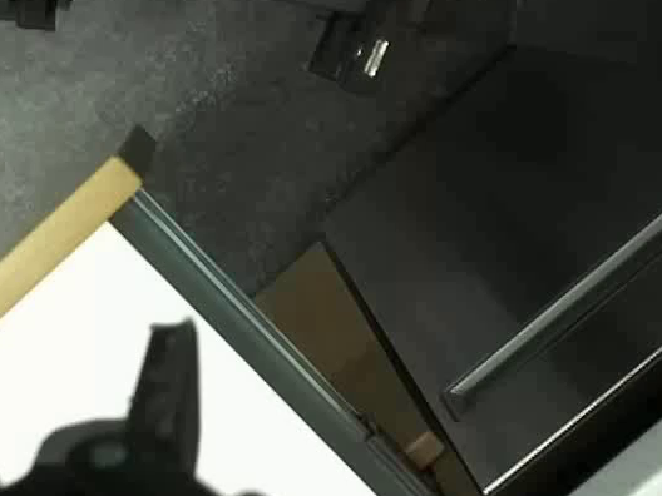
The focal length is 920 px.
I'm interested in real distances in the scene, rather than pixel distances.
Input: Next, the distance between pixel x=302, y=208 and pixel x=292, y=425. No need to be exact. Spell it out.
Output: Thirty-two inches.
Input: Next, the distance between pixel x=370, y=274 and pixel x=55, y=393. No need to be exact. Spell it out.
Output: Nineteen inches.
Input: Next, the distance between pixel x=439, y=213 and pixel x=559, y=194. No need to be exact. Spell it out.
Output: Six inches.
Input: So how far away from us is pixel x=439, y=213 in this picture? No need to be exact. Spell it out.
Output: Thirty-five inches.
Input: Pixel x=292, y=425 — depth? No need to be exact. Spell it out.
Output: Eighteen inches.
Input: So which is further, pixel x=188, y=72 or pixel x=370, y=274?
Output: Pixel x=188, y=72.
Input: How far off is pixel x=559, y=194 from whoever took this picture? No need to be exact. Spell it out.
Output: Twenty-nine inches.
